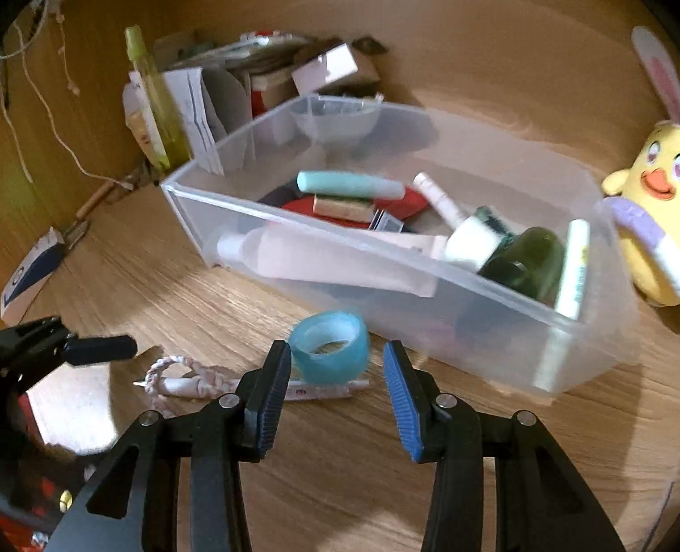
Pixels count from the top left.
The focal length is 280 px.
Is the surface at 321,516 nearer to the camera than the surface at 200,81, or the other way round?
surface at 321,516

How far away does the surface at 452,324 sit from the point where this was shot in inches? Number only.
4.3

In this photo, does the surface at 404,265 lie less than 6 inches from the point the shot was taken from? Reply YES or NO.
YES

